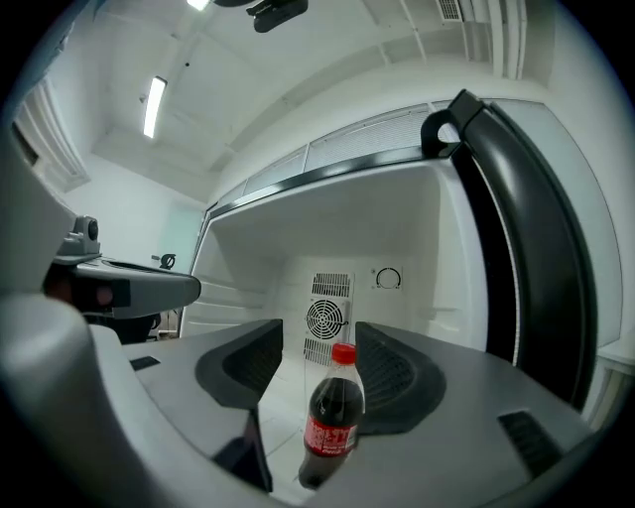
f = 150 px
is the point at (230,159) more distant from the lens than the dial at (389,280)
yes

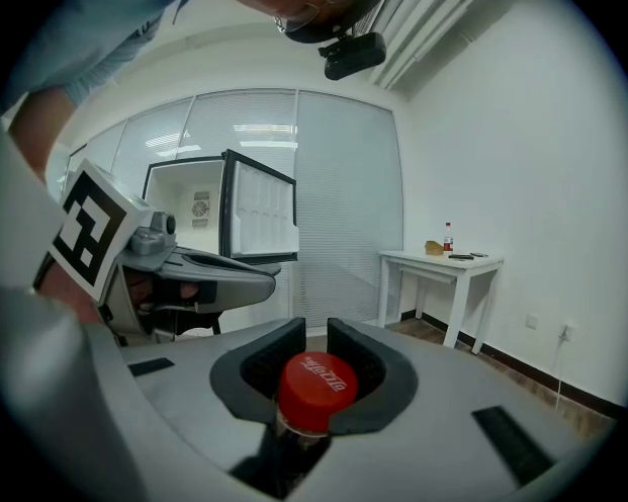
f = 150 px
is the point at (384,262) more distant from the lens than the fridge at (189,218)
yes

